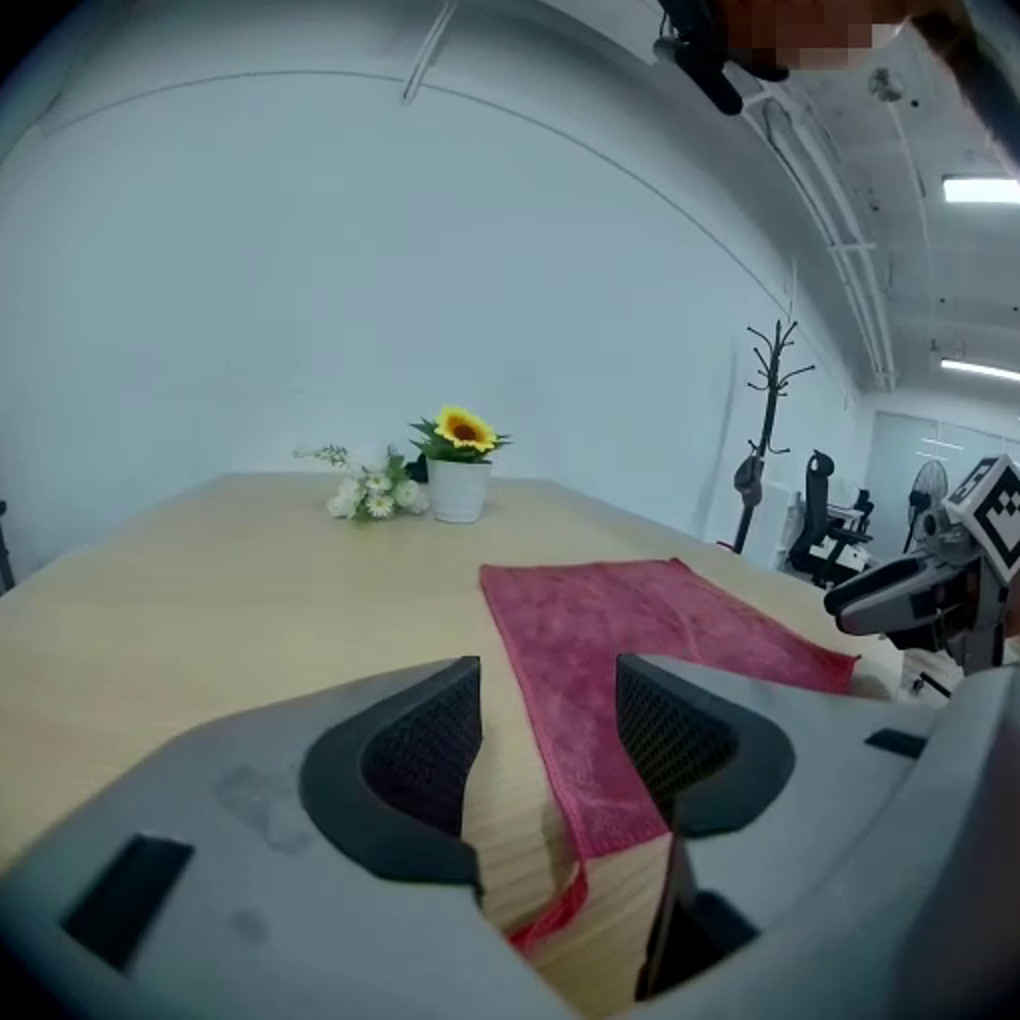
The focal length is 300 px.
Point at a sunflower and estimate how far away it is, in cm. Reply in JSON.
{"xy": [461, 429], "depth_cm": 44.3}
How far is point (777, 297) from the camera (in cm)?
151.2
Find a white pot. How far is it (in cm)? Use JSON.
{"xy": [461, 485], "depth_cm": 44.2}
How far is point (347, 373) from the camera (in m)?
0.692
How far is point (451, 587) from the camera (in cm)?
28.0
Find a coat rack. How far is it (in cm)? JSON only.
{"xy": [749, 475], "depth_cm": 134.3}
